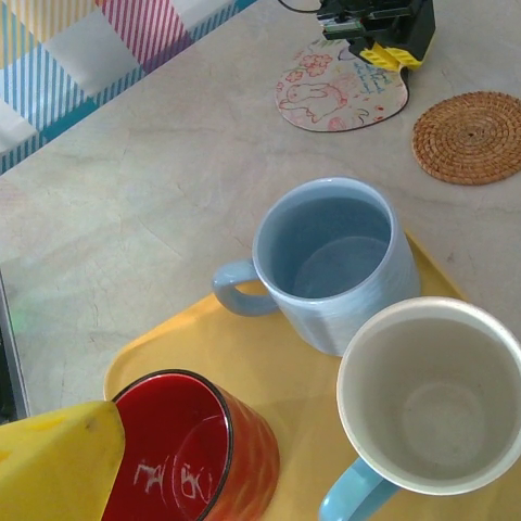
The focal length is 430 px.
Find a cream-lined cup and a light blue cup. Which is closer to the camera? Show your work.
Cream-lined cup: pixel (436, 396), depth ≈ 26.8 cm
Light blue cup: pixel (325, 261), depth ≈ 33.9 cm
Comparison: 26.8 < 33.9
Closer to the camera: cream-lined cup
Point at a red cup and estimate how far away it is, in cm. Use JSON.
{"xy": [183, 456], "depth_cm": 28.9}
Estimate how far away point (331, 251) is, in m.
0.34
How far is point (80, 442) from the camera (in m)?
0.08
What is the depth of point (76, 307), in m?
0.40
